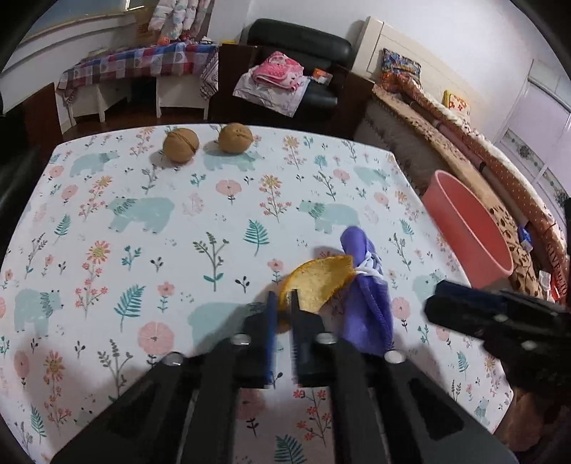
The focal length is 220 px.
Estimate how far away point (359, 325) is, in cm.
12.4
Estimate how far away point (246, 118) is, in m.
1.174
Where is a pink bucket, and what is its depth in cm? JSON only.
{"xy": [463, 220], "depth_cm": 21.0}
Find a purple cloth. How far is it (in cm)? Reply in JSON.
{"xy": [367, 323], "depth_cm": 12.4}
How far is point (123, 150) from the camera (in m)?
0.183
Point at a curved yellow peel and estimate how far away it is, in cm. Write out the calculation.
Location: (316, 279)
Edge pixels: (299, 266), (330, 298)
Span in pixels = sqrt((330 - 299)^2 + (298 - 266)^2) = 45 px
Physical span: about 2.9 cm
Depth = focal length * physical span / span in pixels = 220 * 2.9 / 45 = 14.2 cm
